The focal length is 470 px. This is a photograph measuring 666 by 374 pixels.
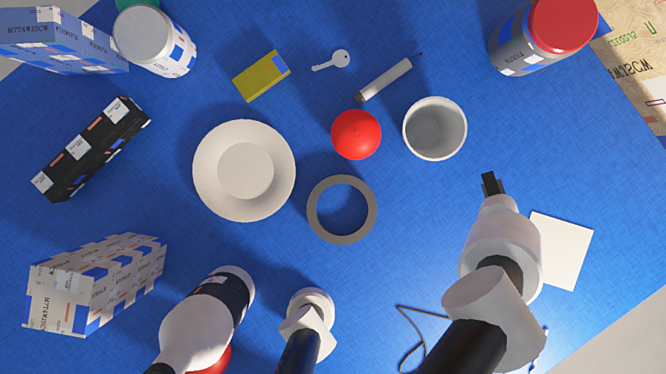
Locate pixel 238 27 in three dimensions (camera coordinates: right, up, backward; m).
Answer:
(-0.138, 0.232, -0.688)

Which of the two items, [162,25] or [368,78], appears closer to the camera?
[162,25]

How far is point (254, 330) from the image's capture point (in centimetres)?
71.7

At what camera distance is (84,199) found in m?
0.705

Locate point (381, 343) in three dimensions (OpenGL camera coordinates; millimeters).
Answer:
(74, -238, -717)

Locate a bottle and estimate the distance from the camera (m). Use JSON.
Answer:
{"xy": [204, 322], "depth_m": 0.507}

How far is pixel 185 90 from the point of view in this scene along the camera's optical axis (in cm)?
69.4

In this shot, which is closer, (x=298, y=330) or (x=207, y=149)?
(x=298, y=330)

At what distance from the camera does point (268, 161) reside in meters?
0.696

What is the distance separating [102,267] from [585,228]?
65.5 centimetres

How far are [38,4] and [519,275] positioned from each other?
1.654m

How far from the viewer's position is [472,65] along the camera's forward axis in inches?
27.16

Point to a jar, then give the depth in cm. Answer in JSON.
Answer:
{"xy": [541, 35], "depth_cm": 53.8}

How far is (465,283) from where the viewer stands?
0.362 meters

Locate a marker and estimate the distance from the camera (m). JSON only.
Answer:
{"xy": [385, 79], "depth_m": 0.675}

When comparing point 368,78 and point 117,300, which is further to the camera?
point 368,78

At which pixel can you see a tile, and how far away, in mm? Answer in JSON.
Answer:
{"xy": [561, 249], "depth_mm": 704}

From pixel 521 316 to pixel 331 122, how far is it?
0.431 meters

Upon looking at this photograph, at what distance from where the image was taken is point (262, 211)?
692mm

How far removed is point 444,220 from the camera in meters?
0.705

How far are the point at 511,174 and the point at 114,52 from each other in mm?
589
